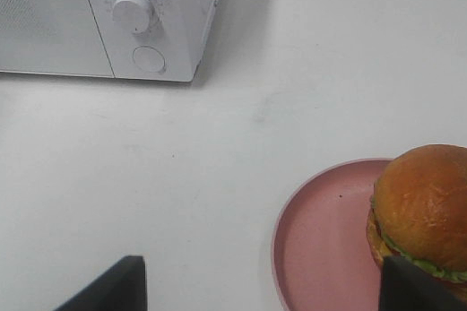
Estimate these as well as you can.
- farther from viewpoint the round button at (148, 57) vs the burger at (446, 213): round button
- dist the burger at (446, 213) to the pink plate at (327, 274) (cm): 12.6
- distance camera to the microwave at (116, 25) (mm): 468
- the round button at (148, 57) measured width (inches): 1.4
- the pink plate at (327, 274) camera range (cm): 37.2
